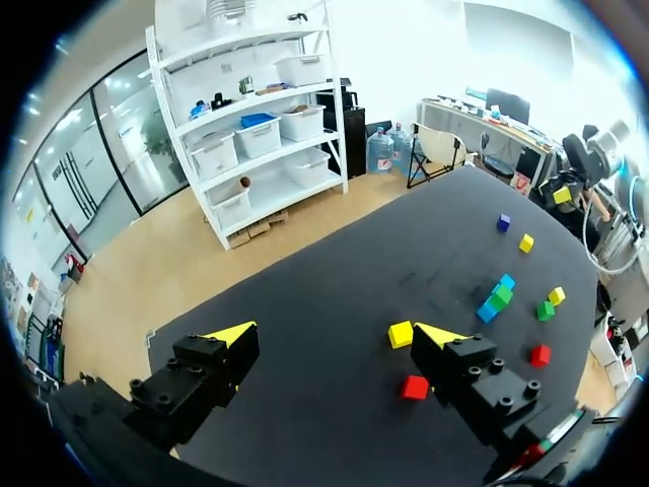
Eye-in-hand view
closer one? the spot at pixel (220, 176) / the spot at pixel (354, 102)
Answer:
spot at pixel (220, 176)
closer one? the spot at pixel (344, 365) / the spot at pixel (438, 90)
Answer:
spot at pixel (344, 365)
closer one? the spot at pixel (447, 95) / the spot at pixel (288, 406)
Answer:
spot at pixel (288, 406)
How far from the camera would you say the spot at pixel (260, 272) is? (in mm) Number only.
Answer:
408
